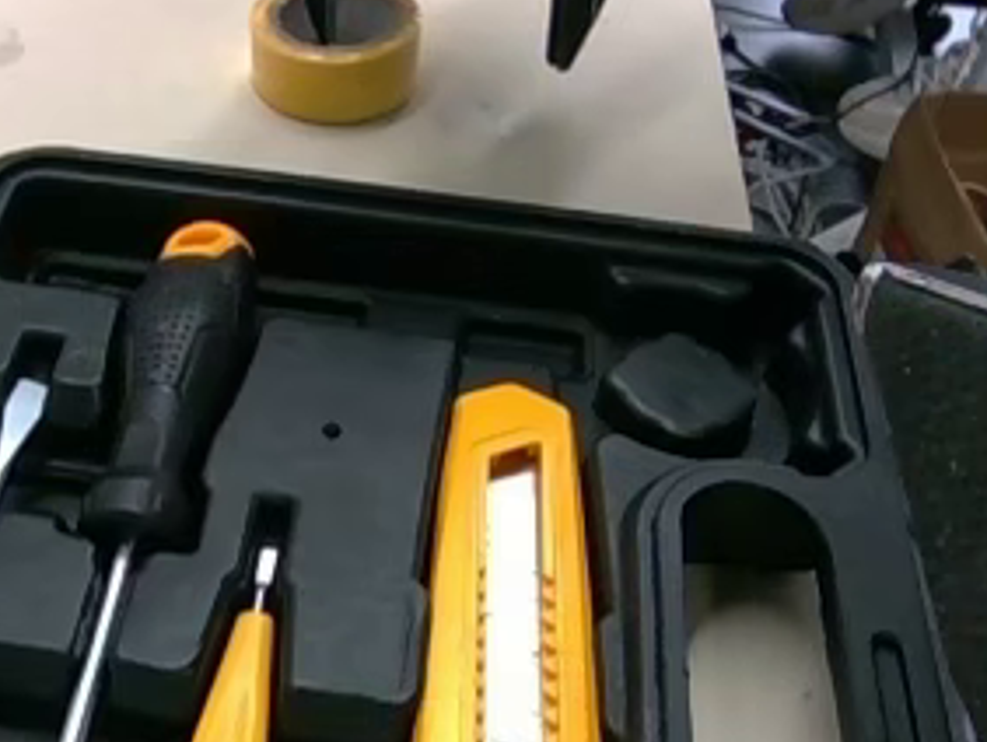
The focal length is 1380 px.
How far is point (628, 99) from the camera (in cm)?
39.4
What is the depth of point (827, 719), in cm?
23.3
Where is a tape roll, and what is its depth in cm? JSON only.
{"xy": [355, 78], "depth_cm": 36.9}
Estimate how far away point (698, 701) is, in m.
0.245
